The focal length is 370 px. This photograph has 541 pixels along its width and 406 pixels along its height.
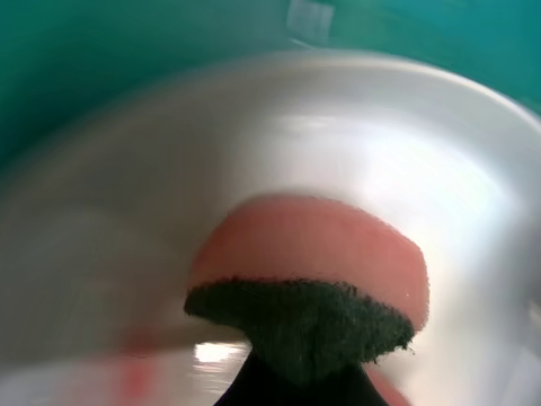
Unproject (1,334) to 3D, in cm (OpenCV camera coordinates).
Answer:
(-6.4, 3.1, 9.2)

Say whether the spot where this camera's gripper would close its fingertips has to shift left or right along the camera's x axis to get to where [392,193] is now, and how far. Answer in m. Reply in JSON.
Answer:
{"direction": "right", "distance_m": 0.027}

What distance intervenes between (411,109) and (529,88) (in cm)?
4.0

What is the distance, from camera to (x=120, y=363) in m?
0.100

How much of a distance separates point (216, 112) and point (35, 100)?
0.039 m

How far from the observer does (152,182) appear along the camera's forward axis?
3.64 inches

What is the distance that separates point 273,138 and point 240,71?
0.018m

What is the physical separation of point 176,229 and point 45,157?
0.109 ft

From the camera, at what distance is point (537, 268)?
0.112m

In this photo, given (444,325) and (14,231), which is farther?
(444,325)

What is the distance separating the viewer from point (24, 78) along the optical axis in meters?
0.083

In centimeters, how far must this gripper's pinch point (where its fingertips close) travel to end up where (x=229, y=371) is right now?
2.4

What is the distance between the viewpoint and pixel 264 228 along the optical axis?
0.093 meters

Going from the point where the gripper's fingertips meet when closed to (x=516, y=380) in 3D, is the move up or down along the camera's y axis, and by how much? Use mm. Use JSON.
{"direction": "down", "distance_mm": 27}

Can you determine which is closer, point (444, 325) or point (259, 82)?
point (259, 82)

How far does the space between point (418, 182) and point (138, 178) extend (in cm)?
7.4

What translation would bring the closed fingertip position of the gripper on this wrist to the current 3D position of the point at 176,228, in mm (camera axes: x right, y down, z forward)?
(-31, -27, 1)

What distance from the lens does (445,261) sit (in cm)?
10.7

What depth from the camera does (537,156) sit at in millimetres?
106

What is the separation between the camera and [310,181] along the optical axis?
0.096 metres

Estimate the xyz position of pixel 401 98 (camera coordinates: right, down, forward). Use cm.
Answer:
(3.5, -2.8, 9.5)

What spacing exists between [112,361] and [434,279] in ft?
0.308

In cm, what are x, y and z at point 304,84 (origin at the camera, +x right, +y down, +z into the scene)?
(0.9, -3.0, 9.1)

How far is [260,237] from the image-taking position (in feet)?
0.302
